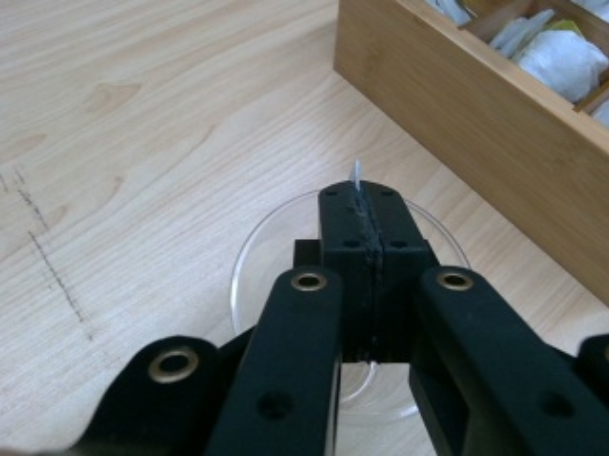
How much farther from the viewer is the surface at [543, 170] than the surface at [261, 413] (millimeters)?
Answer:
It's 144 mm farther away.
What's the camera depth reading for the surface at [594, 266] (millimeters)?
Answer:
202 mm or so.
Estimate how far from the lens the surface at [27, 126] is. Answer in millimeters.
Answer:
About 266 mm.
